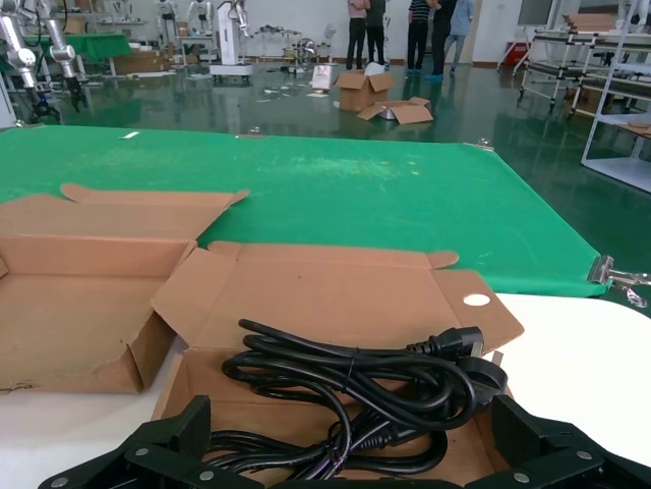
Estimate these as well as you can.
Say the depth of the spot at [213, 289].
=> 39.5 cm
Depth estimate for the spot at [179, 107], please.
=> 411.7 cm
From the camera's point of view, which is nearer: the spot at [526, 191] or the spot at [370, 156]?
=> the spot at [526, 191]
